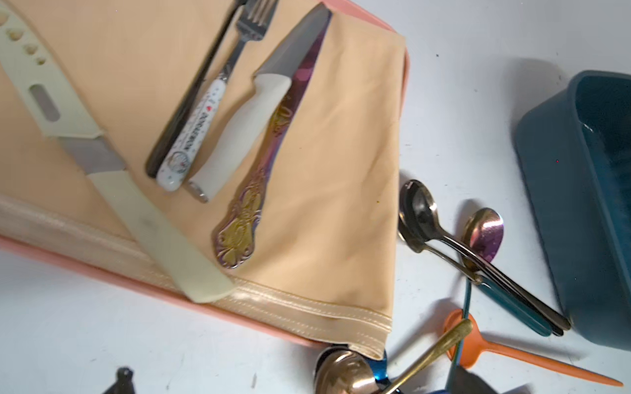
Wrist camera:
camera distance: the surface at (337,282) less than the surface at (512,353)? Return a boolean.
true

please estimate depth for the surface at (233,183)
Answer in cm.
approx. 23 centimeters

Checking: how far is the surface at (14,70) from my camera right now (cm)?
approx. 19 centimeters

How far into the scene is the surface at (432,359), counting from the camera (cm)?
approx. 24 centimeters

